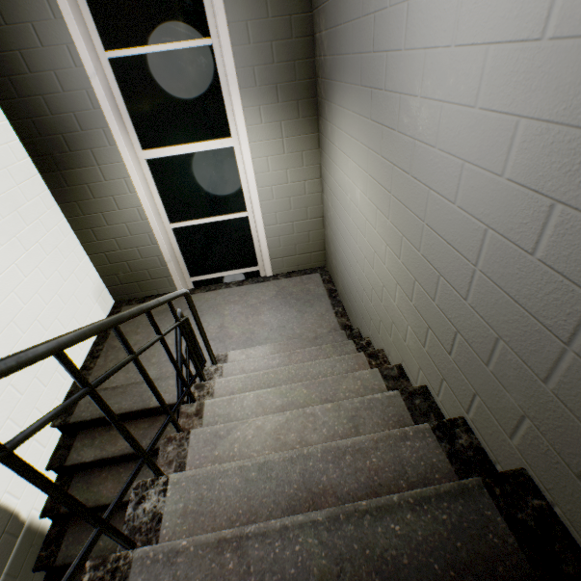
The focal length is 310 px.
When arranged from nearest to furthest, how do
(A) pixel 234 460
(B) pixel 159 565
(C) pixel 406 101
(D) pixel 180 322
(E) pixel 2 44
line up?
(B) pixel 159 565
(C) pixel 406 101
(A) pixel 234 460
(D) pixel 180 322
(E) pixel 2 44

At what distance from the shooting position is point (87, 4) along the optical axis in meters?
2.66

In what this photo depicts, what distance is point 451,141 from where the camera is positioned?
115 centimetres

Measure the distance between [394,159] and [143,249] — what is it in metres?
3.31

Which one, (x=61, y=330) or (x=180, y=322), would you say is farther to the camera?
(x=61, y=330)

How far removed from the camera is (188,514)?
4.09ft

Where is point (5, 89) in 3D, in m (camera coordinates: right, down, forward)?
(-2.60, -1.84, 2.80)

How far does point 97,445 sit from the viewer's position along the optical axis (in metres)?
2.84

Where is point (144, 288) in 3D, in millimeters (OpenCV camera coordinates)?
(-2010, -29, 4246)

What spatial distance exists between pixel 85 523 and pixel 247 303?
2510 millimetres

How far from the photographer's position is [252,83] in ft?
9.90

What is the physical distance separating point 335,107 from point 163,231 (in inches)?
98.3

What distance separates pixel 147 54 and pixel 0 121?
1496 millimetres

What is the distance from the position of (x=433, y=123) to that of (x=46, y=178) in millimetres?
3808

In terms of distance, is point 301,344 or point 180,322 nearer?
point 180,322

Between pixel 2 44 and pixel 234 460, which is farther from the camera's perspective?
pixel 2 44

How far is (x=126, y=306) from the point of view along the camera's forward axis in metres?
4.17

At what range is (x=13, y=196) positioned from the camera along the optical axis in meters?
2.87

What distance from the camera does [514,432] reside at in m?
1.09

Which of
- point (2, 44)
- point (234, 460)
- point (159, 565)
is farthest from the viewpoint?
point (2, 44)

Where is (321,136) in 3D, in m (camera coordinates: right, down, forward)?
(0.33, -1.66, 3.29)

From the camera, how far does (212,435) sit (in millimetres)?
1680

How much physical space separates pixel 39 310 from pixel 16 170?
1.36 meters
